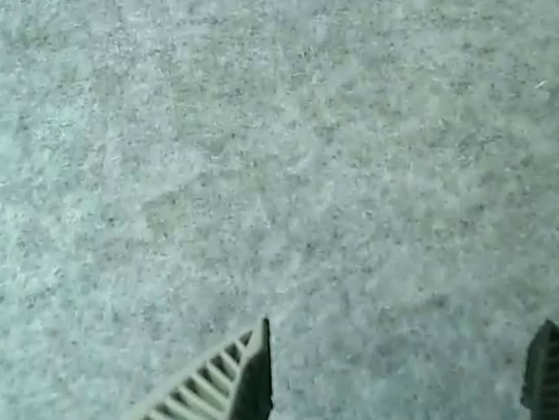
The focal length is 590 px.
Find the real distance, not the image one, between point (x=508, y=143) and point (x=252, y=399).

Measured point to point, point (x=508, y=143) and point (x=252, y=399) are 11.0 cm apart.

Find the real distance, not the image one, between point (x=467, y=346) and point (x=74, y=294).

Measured point to point, point (x=467, y=346) and point (x=74, y=294) are 11.4 cm apart.

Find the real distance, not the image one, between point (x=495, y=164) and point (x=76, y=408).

Measured point to point, point (x=495, y=164) and point (x=76, y=408) are 13.7 cm apart.

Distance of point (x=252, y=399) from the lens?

Along the camera's viewing axis, point (x=252, y=399) is 10.6 cm out.

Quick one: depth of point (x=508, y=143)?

Point (x=508, y=143) is at a depth of 16.9 cm.

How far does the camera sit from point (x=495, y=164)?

In this image, the depth of point (x=495, y=164) is roughly 16.8 cm.

